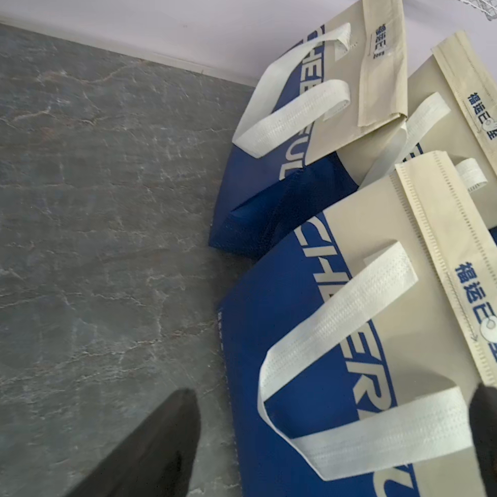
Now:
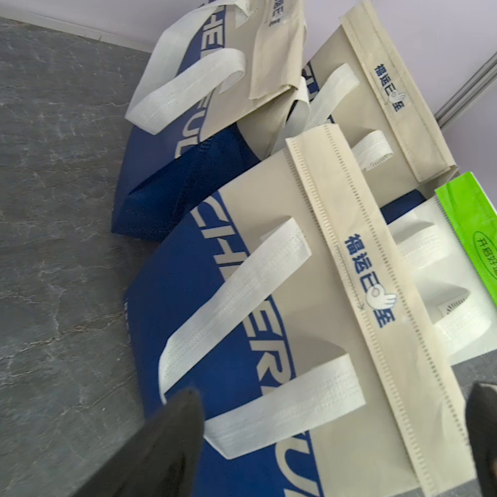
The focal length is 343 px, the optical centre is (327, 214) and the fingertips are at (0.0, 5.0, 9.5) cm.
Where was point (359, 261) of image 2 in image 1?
[471, 290]
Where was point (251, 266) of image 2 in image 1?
[355, 287]
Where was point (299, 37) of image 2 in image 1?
[404, 68]
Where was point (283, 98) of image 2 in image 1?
[390, 126]
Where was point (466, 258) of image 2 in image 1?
out of view
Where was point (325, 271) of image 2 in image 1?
[433, 298]
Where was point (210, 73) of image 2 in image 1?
[317, 102]
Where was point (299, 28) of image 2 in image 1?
[404, 60]
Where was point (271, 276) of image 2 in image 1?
[376, 299]
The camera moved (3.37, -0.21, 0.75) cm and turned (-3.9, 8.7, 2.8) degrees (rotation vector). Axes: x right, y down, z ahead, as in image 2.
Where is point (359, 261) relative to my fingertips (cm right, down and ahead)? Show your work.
Same point in image 1: (471, 290)
Lens distortion: small
Without the rotation = (471, 290) rotated by (3.9, -8.7, -2.8) degrees = (414, 257)
Disparity in x = 414 - 359 = 55 px
Pixels from centre = 414 - 327 = 87 px
Depth = (focal length * move right - pixels from centre * move ahead) / disparity = (343 * 3.37 - 87 * 0.75) / 55 = (1155.91 - 65.25) / 55 = 1090.66 / 55 = 19.8 cm
Right of the camera ≈ 1.9 cm
Down from the camera ≈ 2.5 cm
Offset = (right, down, depth) - fingertips = (1.9, 2.5, 19.8) - (0.0, 5.0, 9.5) = (1.9, -2.5, 10.3) cm
Between the fingers? no
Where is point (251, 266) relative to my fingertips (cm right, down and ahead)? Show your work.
Same point in image 1: (355, 287)
Lens distortion: small
Without the rotation = (355, 287) rotated by (3.9, -8.7, -2.8) degrees = (306, 263)
Disparity in x = 306 - 251 = 55 px
Pixels from centre = 306 - 327 = -21 px
Depth = (focal length * move right - pixels from centre * move ahead) / disparity = (343 * 3.37 - (-21) * 0.75) / 55 = (1155.91 - (-15.75)) / 55 = 1171.66 / 55 = 21.3 cm
Right of the camera ≈ -4.8 cm
Down from the camera ≈ 3.1 cm
Offset = (right, down, depth) - fingertips = (-4.8, 3.1, 21.3) - (0.0, 5.0, 9.5) = (-4.8, -1.9, 11.8) cm
Between the fingers? no
